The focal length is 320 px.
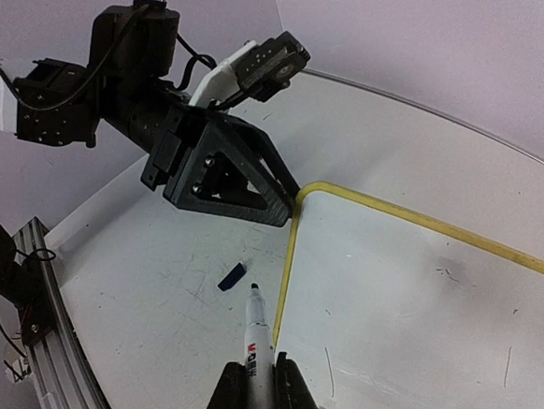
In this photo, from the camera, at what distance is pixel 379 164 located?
49.5cm

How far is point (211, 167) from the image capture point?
0.22 metres

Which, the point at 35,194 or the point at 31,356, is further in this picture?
the point at 35,194

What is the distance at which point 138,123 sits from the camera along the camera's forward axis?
0.799 ft

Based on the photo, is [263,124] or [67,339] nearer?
[67,339]

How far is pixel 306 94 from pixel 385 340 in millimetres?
593

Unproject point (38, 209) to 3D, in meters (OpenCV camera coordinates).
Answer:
(-0.497, 0.006, 0.564)

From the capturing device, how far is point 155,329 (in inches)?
14.91

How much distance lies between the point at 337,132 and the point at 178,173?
0.42 meters

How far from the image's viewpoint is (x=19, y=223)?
0.54m

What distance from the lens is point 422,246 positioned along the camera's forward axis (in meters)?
0.18

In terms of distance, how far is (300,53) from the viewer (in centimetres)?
21.5

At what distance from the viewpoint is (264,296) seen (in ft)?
1.26

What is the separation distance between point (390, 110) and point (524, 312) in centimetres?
51.4

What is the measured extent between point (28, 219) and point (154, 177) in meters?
0.56

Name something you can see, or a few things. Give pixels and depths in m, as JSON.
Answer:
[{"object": "white pen", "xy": [257, 329], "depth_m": 0.106}]

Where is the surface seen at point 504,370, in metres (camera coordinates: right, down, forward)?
(0.153, 0.105, 0.153)
